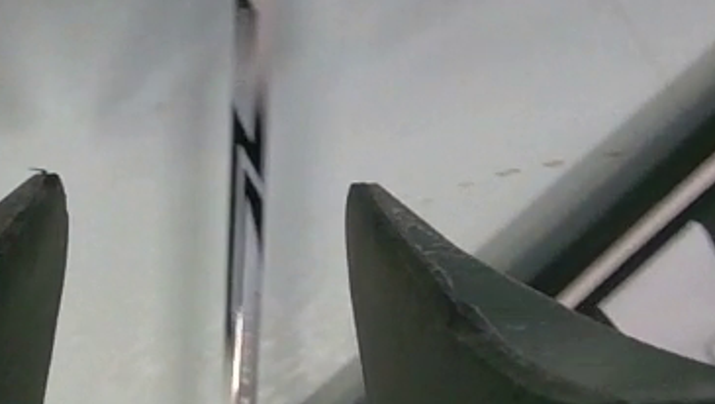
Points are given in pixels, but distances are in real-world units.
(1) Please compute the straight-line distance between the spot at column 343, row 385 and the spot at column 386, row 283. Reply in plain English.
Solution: Roughly 3.4 inches in a straight line.
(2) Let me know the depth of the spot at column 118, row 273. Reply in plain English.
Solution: About 6.6 inches from the camera.
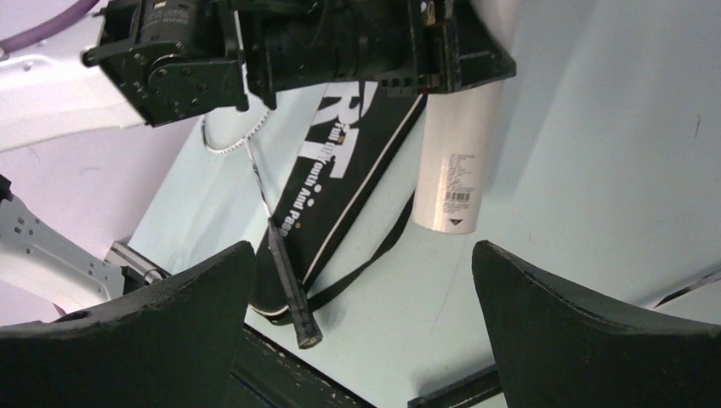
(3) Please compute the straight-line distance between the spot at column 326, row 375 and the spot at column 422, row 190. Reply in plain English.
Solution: Roughly 10.3 inches in a straight line.
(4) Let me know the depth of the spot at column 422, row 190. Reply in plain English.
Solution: About 13.5 inches from the camera.
